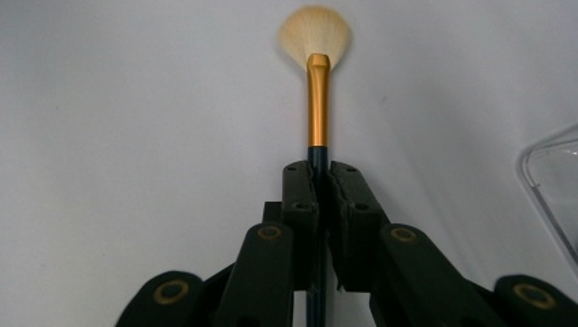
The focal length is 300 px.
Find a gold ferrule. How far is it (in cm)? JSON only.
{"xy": [318, 63], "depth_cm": 9.2}
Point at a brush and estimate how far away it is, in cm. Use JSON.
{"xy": [314, 32], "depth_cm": 9.4}
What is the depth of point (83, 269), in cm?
11.0
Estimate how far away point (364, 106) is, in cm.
11.0
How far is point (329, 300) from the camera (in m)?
0.089
